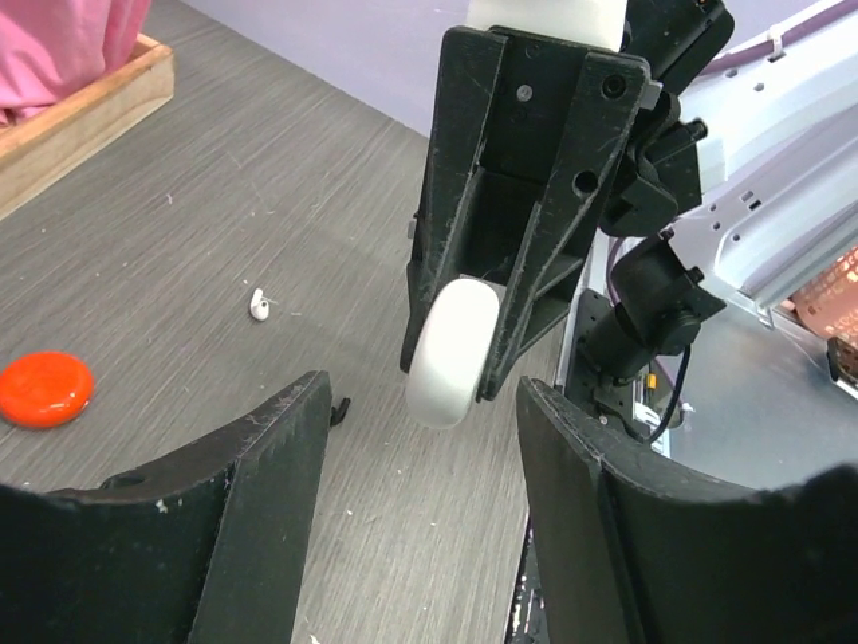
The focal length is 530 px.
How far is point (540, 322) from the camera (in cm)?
21.3
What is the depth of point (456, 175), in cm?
18.5
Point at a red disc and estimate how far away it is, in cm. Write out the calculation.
Pixel: (43, 387)
Edge pixels: (46, 352), (46, 428)
Span in pixels = 428 − 352 = 76 px
Actual span ≈ 4.8 cm
Depth = focal length × actual span ÷ span in pixels = 530 × 4.8 ÷ 76 = 33.5 cm
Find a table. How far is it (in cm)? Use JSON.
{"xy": [201, 200], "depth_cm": 48.1}
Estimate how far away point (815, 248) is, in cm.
70.0
